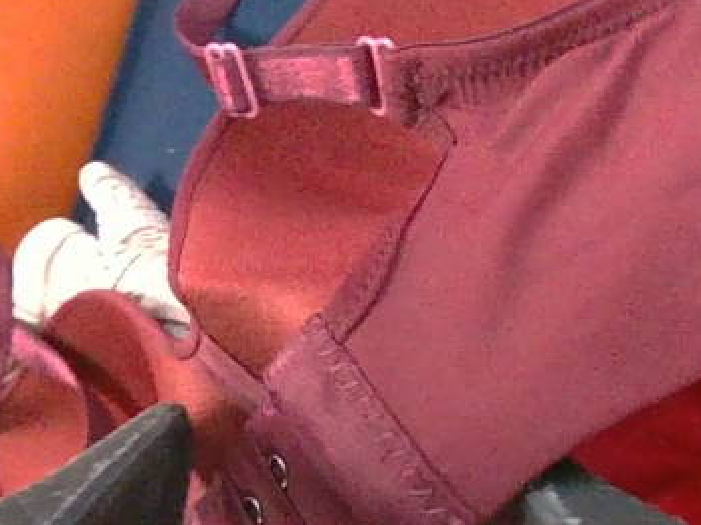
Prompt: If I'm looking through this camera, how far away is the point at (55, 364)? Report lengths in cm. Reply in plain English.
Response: The point at (55, 364) sits 20 centimetres from the camera.

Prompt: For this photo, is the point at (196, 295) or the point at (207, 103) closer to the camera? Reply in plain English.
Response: When the point at (196, 295) and the point at (207, 103) are compared by distance to the camera, the closer is the point at (196, 295).

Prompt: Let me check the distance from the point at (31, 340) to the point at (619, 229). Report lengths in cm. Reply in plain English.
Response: Between the point at (31, 340) and the point at (619, 229), the distance is 14 centimetres.

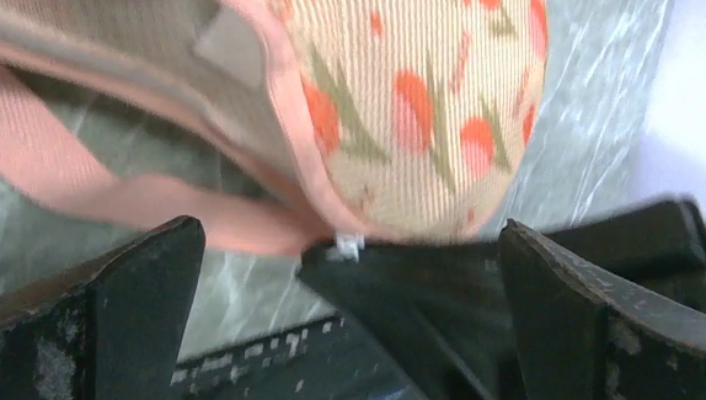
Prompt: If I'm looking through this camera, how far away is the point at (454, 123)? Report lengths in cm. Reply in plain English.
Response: The point at (454, 123) sits 18 centimetres from the camera.

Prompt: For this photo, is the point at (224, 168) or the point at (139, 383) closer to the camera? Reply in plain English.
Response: When the point at (224, 168) and the point at (139, 383) are compared by distance to the camera, the closer is the point at (139, 383).

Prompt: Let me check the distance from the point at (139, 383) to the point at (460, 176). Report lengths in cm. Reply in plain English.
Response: Between the point at (139, 383) and the point at (460, 176), the distance is 12 centimetres.

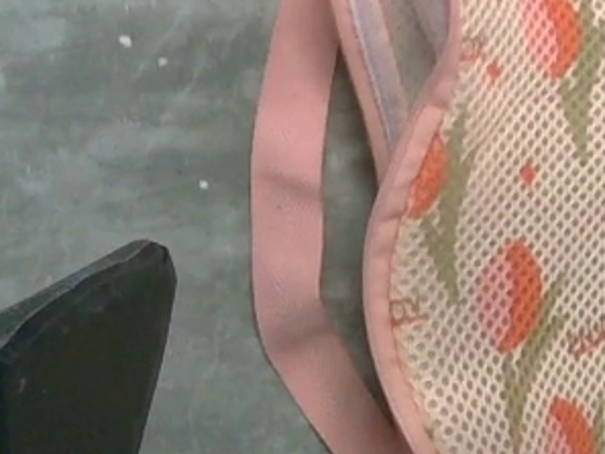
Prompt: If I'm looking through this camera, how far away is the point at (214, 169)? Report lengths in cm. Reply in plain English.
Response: The point at (214, 169) sits 25 centimetres from the camera.

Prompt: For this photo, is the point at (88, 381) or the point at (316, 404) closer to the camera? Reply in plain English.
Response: When the point at (88, 381) and the point at (316, 404) are compared by distance to the camera, the closer is the point at (88, 381).

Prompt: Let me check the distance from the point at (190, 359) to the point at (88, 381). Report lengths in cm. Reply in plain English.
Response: Between the point at (190, 359) and the point at (88, 381), the distance is 13 centimetres.

